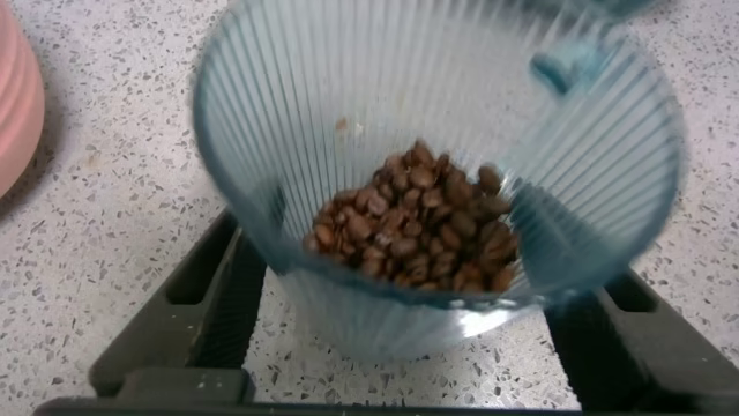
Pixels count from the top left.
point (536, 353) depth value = 152 millimetres
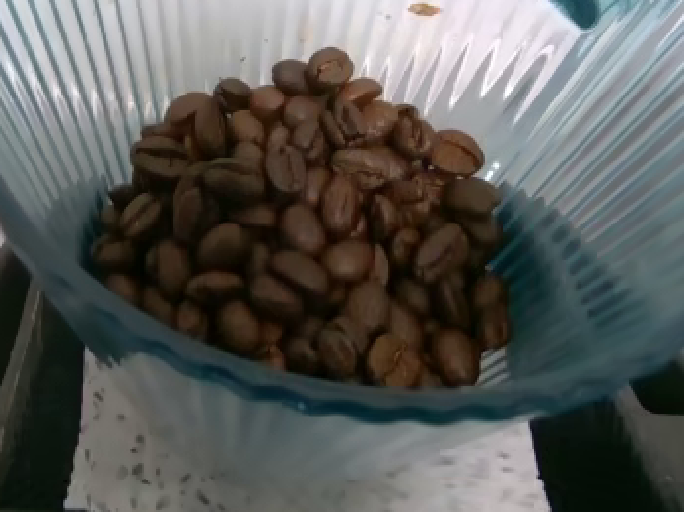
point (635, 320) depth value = 91 millimetres
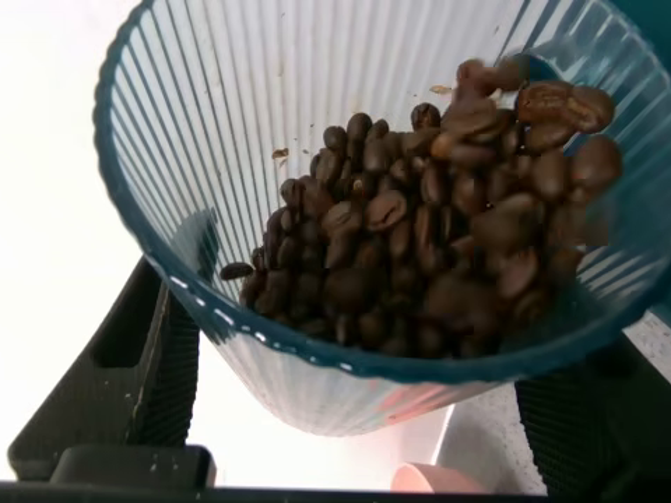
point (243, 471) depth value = 447 millimetres
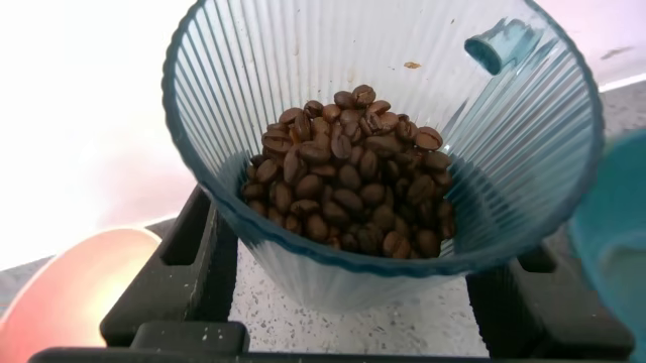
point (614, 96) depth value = 277 millimetres
